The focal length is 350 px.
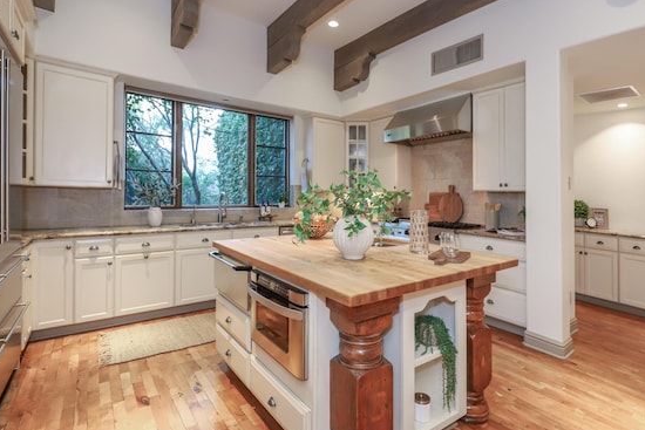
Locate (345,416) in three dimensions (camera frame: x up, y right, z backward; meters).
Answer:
(-0.81, 0.09, -1.38)

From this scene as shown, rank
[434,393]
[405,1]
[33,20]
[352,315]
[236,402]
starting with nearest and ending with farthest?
[352,315] → [434,393] → [236,402] → [33,20] → [405,1]

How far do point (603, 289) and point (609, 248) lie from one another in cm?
46

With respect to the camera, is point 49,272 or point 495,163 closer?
point 49,272

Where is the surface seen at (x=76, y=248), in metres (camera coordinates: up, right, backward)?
(-0.30, -2.12, -3.09)

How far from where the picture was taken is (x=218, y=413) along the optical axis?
1.98 m

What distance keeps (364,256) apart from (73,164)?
290 cm

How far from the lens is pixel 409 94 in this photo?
4.00 meters

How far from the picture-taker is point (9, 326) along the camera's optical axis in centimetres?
210

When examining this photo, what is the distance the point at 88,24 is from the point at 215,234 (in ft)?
7.27

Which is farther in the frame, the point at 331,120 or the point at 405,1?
the point at 331,120

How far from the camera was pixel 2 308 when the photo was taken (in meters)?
1.97

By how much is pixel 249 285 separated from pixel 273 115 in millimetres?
3480

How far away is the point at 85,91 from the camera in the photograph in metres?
3.30

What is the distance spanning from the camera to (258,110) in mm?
4766

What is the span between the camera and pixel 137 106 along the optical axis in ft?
13.2

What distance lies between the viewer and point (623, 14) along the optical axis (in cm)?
238

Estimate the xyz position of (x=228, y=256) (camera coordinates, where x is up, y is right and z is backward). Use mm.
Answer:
(-267, -605, -2283)

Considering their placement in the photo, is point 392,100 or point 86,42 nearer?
point 86,42

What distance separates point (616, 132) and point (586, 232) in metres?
1.29

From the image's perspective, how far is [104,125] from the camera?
3.38 m

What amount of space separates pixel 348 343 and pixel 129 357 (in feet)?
6.91

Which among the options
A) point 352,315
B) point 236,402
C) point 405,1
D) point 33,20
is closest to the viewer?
point 352,315
